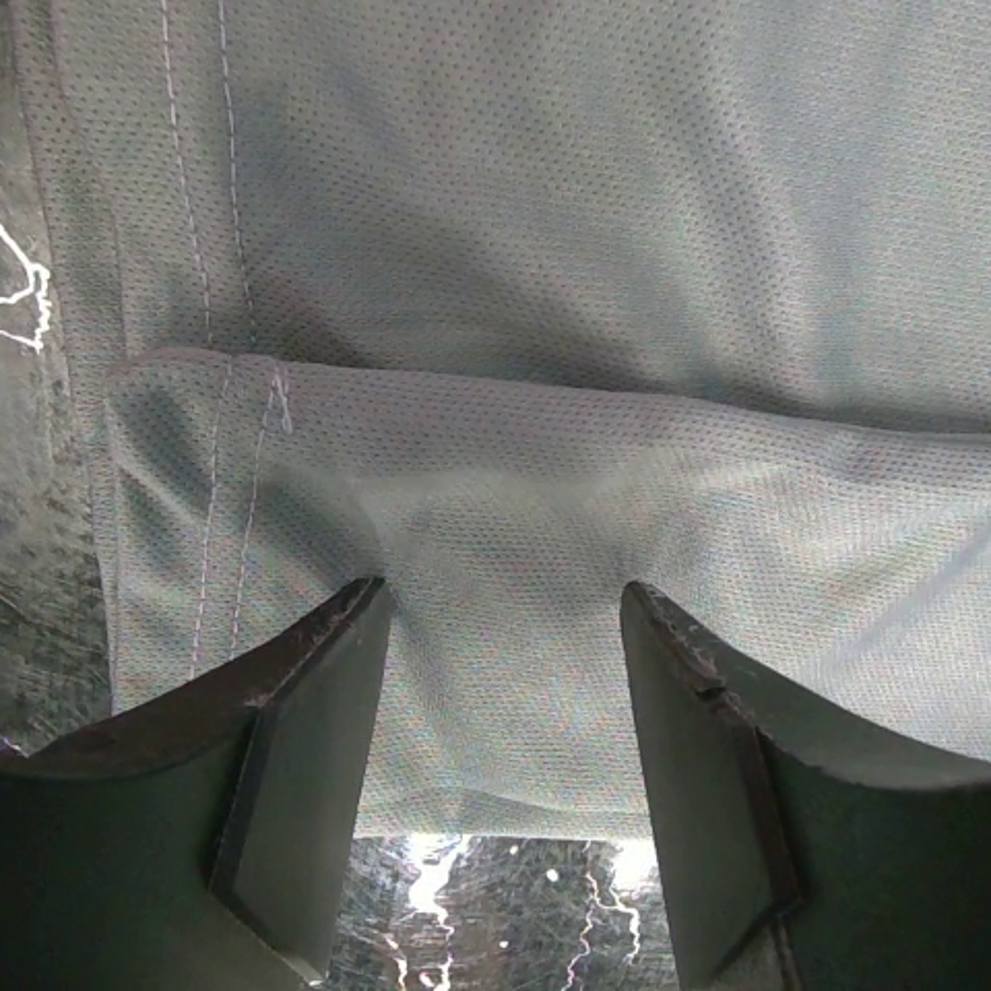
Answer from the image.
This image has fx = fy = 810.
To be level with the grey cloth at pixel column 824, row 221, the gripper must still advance 0.03 metres.
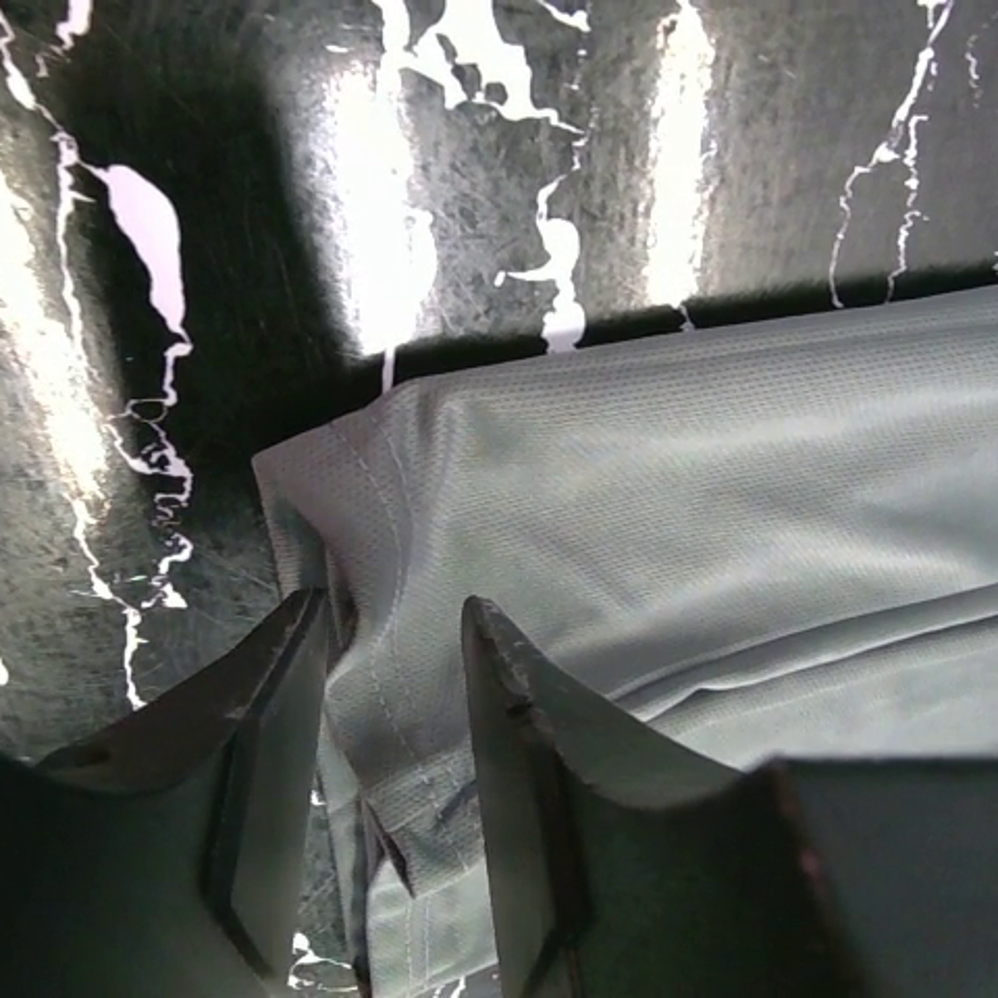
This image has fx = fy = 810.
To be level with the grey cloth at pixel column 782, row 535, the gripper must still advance 0.03 metres.
